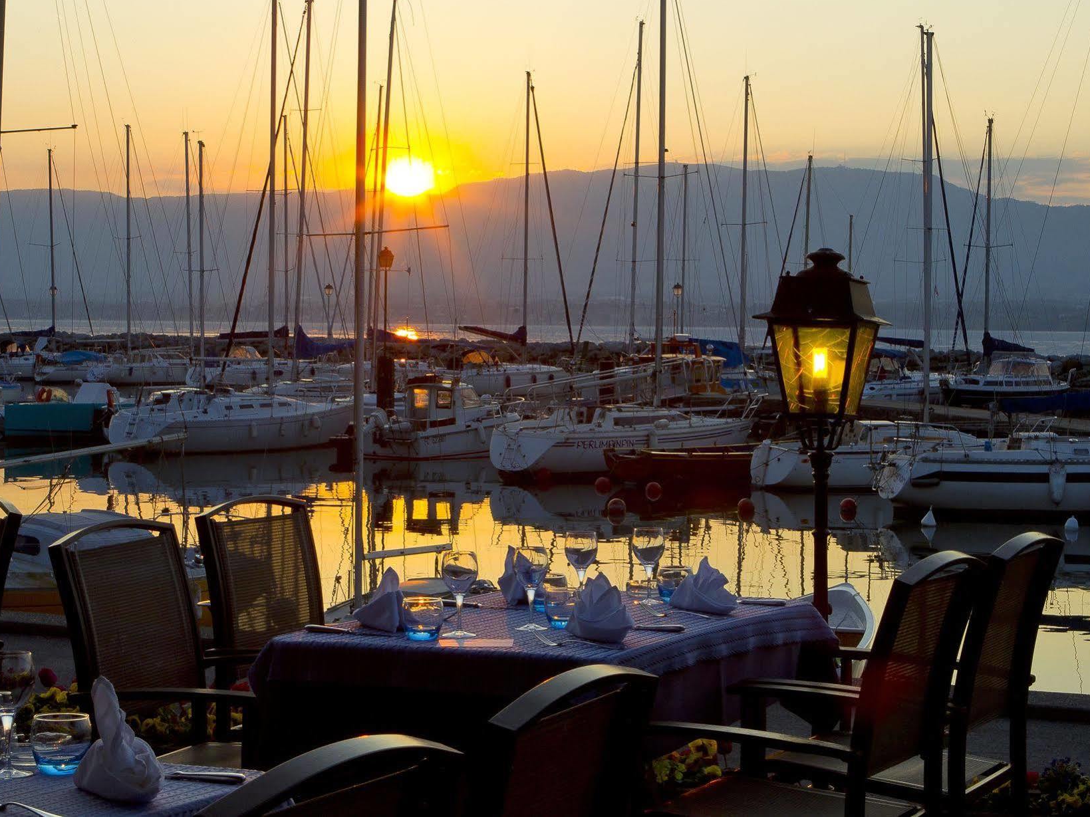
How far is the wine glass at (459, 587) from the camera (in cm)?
510.2
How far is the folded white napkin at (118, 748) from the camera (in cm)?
282.8
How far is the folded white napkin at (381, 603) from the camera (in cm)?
467.6
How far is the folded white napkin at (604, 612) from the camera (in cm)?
455.1
